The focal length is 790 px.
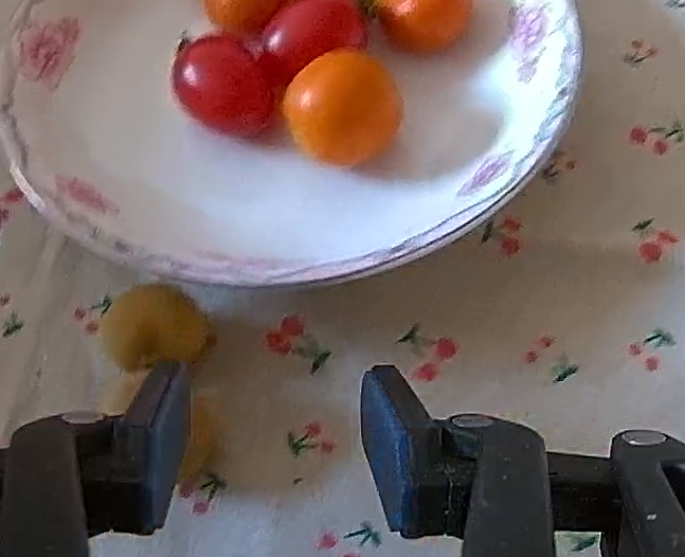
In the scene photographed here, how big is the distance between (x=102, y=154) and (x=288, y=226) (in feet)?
0.21

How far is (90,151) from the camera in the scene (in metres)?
0.24

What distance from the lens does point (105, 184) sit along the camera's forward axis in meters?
0.23

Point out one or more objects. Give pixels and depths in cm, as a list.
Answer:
- floral plate [540,99]: 22.3 cm

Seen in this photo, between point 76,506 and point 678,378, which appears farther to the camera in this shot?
point 678,378

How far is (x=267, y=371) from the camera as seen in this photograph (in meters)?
0.22

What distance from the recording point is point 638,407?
20.7cm

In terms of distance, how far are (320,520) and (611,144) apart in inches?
5.89

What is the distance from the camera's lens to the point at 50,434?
92mm

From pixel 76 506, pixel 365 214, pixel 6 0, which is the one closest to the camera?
pixel 76 506

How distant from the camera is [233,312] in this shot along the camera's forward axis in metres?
0.23

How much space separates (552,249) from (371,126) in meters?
0.07

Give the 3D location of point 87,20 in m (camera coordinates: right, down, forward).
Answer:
(-0.091, -0.091, 0.261)

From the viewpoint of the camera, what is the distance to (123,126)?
0.819 feet

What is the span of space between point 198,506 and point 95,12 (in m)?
0.18

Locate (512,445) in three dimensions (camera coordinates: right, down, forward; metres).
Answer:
(0.021, 0.021, 0.094)

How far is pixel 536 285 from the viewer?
0.738 feet

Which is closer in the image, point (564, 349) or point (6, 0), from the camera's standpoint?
point (564, 349)
